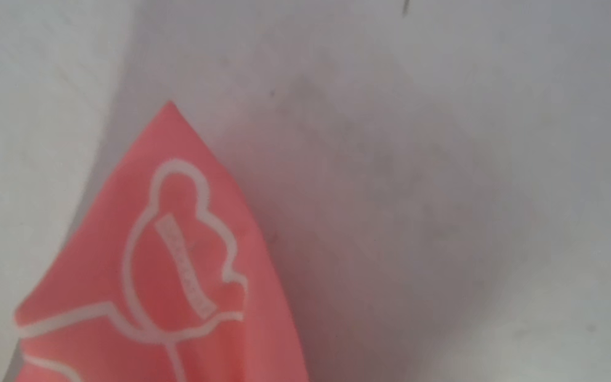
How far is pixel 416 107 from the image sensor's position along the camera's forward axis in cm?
8.8

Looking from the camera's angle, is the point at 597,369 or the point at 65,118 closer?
the point at 597,369

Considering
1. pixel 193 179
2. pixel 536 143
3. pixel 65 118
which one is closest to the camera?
pixel 536 143

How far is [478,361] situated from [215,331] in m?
0.062

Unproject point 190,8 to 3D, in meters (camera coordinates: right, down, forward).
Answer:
(-0.028, -0.040, 0.105)

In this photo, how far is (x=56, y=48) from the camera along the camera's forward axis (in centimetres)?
12.5

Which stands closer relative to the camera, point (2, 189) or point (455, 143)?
point (455, 143)

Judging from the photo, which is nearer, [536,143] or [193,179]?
[536,143]

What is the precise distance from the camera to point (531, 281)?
0.273ft

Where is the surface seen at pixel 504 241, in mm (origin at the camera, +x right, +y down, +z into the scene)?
(40, 10, 84)

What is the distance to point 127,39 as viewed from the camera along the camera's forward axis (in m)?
0.115

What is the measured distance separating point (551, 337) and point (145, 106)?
0.111 metres

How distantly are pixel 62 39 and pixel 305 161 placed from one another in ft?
0.270

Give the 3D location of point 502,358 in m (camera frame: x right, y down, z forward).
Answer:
(0.043, 0.034, 0.087)

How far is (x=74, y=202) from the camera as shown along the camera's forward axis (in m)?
0.134

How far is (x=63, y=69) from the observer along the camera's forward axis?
126 millimetres

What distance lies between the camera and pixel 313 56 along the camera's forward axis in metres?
0.095

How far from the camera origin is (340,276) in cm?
10.0

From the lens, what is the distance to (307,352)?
107 millimetres

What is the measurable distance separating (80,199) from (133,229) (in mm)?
44

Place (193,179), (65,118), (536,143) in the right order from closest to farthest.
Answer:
(536,143)
(193,179)
(65,118)

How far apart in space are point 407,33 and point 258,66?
34 mm

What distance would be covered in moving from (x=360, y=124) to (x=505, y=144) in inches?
1.13
